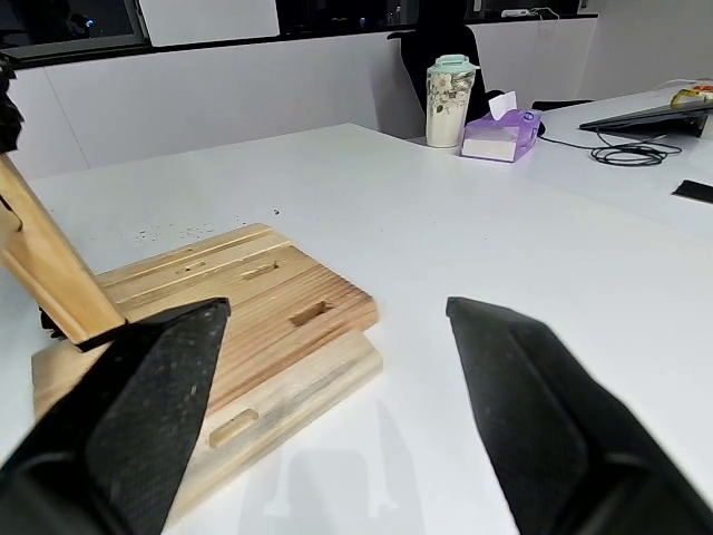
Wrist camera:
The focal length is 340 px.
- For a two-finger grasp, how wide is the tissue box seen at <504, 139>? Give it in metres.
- About 0.071 m.
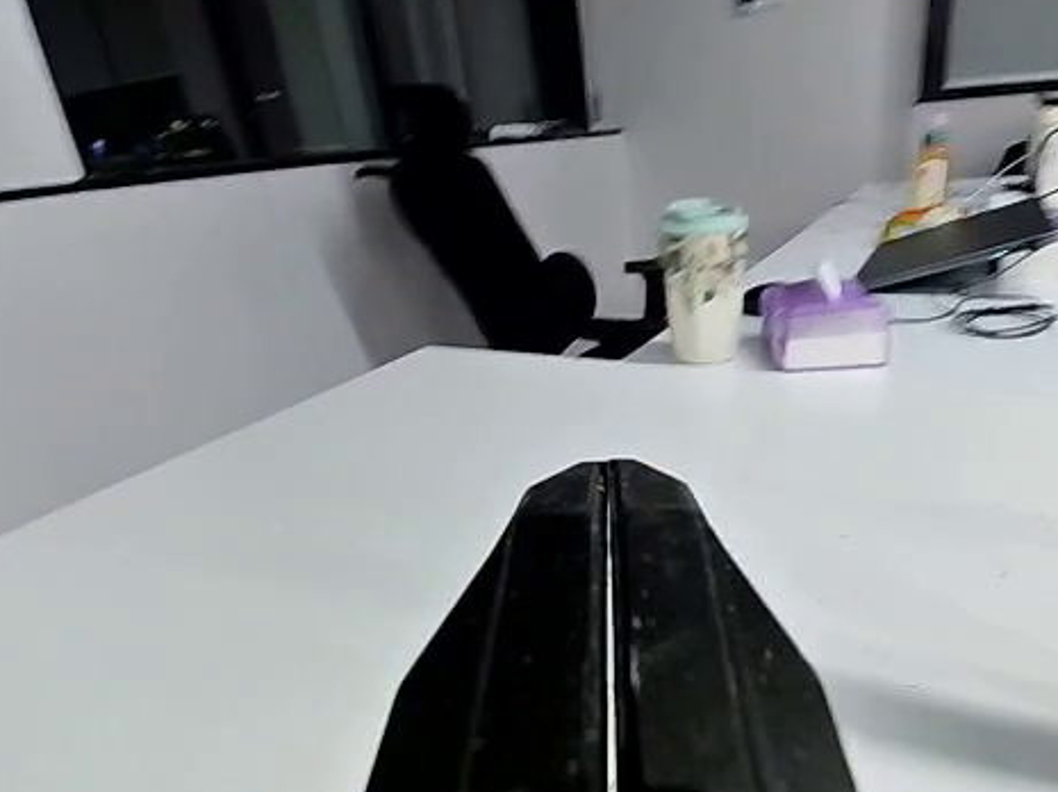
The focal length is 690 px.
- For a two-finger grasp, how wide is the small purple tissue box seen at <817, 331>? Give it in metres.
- About 0.068 m.
